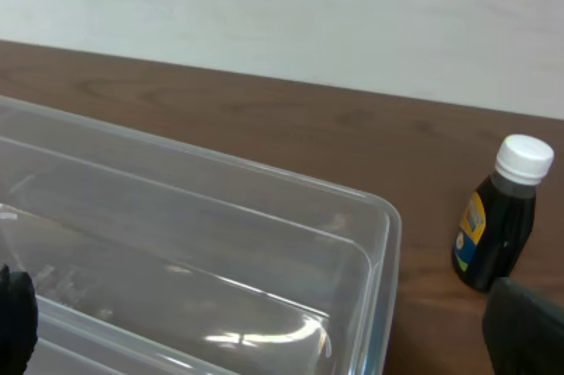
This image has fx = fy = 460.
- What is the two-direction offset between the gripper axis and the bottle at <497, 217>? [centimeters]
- Aligning the claw with the bottle at <497, 217> in the end effector's frame takes 15.4 centimeters to the right and 9.3 centimeters down.
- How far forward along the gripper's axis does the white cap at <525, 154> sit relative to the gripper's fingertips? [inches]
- About 7.0 inches.
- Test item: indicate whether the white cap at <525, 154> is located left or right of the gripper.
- I'm going with right.
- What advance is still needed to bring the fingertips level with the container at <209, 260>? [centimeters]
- Roughly 18.0 centimeters ahead of the tips.
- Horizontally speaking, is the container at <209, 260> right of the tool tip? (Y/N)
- N
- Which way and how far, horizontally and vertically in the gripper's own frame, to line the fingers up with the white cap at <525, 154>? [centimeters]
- You'd move 16.2 centimeters to the right and 4.8 centimeters down.
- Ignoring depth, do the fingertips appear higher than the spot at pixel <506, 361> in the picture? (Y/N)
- Y.
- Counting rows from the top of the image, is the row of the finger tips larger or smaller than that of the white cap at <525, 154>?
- The row number is larger for the finger tips.
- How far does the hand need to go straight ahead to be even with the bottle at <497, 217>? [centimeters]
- Around 17.8 centimeters forward.
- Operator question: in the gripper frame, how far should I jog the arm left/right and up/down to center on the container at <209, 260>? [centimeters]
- Aligning the claw with the container at <209, 260> in gripper coordinates takes 3.5 centimeters to the left and 13.0 centimeters down.
